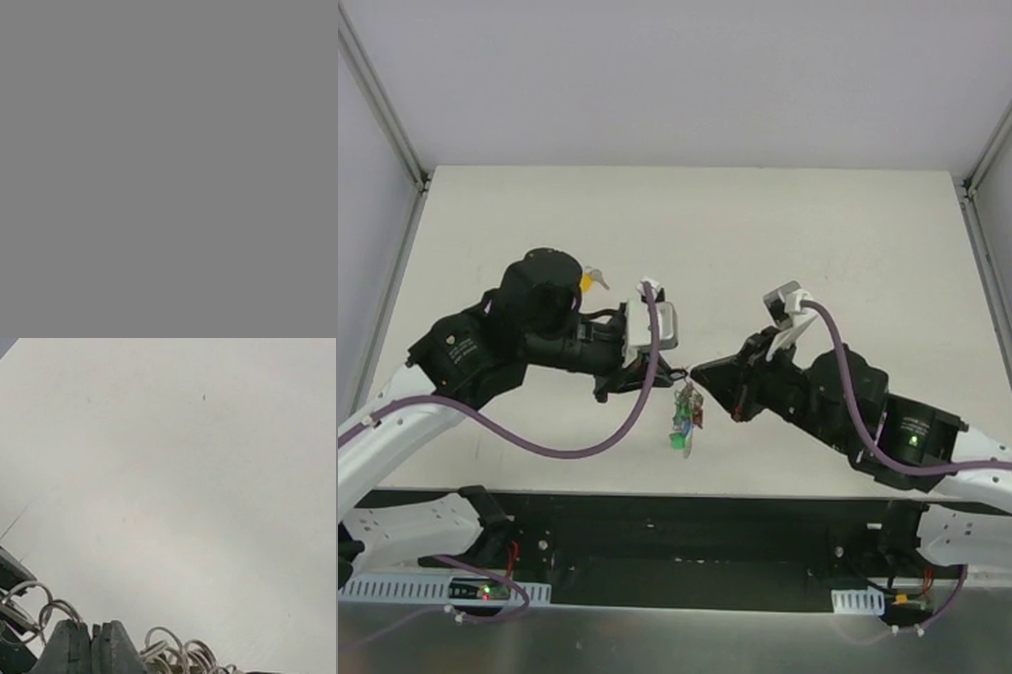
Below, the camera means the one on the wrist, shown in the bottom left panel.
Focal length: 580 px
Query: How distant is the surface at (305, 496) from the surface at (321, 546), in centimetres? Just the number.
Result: 4.5
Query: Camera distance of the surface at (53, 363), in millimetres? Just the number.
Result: 667
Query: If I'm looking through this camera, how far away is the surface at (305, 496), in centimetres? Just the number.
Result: 45.9
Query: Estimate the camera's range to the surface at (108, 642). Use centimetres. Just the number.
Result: 11.9
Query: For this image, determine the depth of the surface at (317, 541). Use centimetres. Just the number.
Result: 43.8
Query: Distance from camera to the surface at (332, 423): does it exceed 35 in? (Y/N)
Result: N
